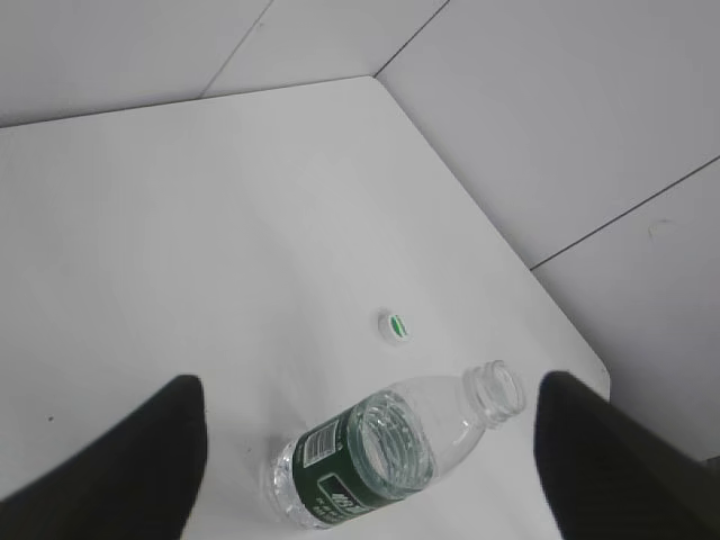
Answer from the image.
Query: From this photo, how wide is the bottle? [centimetres]
Result: Roughly 6 cm.
Query: What's the depth of the bottle in this frame? [centimetres]
Result: I'd estimate 31 cm.
